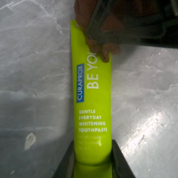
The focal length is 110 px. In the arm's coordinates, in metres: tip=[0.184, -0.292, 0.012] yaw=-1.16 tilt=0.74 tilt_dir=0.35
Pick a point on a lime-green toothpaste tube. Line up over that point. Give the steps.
Lime-green toothpaste tube: at (92, 103)
Going straight down, the gripper lands at: (96, 145)
Offset right in the image ≈ -0.003 m
Offset up in the image ≈ 0.032 m
Image right, in the arm's axes = (cos(yaw), sin(yaw)) = (cos(-1.16), sin(-1.16)) = (0.399, -0.917)
Image up, in the arm's axes = (-sin(yaw), cos(yaw)) = (0.917, 0.399)
Move = offset right × image right + offset up × image up = -0.003 × (0.399, -0.917) + 0.032 × (0.917, 0.399) = (0.028, 0.016) m
Goal = tip + move = (0.184, -0.292) + (0.028, 0.016) = (0.212, -0.276) m
Length of the move = √(0.028² + 0.016²) = 0.032 m
Lined up before the move (within 0.02 m)? 0.032 ≥ 0.02, so no
